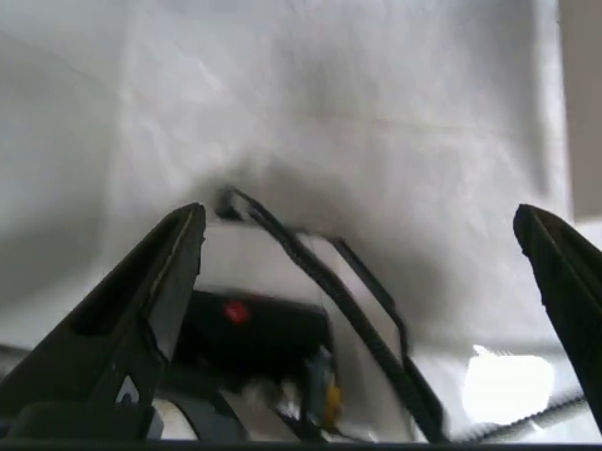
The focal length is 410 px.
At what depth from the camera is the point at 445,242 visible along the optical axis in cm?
71.0

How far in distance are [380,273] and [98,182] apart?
622 mm

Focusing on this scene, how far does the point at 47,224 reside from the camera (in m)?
0.805

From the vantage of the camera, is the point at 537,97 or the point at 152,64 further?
the point at 152,64

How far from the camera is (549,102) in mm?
672

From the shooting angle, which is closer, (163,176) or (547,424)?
(547,424)

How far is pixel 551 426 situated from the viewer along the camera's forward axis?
0.633 meters

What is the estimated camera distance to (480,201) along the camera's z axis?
0.693 metres

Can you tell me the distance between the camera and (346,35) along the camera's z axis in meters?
0.795

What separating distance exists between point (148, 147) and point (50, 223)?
0.242m

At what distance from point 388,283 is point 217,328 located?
1.056ft

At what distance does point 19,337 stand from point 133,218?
0.975 ft

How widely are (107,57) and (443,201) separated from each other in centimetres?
73.9

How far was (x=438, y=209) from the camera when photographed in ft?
2.350

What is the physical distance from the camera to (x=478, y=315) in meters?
0.687

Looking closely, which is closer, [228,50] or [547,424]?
[547,424]

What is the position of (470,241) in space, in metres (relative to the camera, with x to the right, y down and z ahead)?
(0.299, 0.028, 0.695)

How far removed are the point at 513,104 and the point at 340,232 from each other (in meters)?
0.384

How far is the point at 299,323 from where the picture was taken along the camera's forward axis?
52.6 cm

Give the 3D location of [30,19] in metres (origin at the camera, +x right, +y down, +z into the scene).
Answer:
(-0.455, -0.350, 0.722)

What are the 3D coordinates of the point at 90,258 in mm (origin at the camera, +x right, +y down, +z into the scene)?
(-449, 72, 911)
